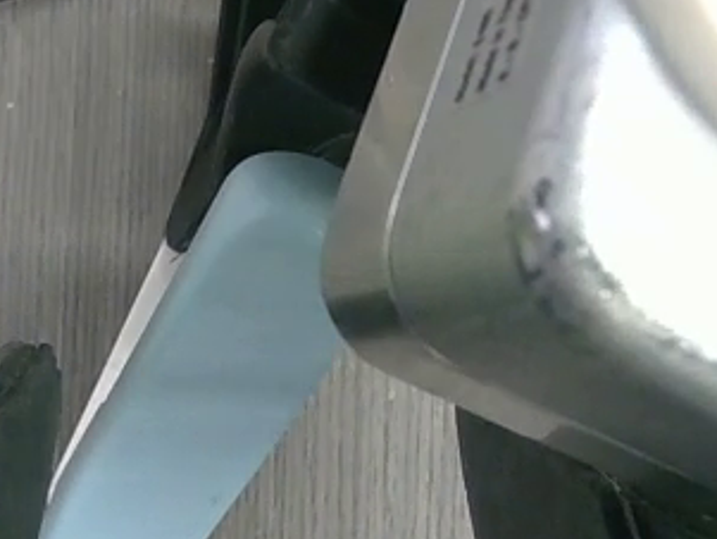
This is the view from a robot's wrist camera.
From the lens, point [89, 53] is about 0.219 m away.
Point [208, 256] is at a depth of 0.142 m.
In terms of distance to the camera, between point [148, 60] and point [251, 199] the larger belongs to point [148, 60].
